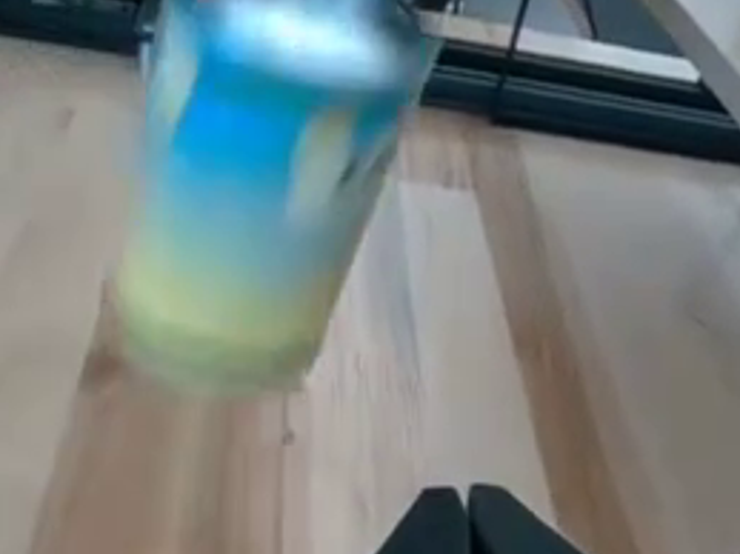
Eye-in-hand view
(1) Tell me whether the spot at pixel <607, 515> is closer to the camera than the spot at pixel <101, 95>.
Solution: yes
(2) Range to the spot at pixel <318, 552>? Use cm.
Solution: 29.4cm
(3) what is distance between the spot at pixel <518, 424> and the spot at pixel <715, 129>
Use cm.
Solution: 34.1cm
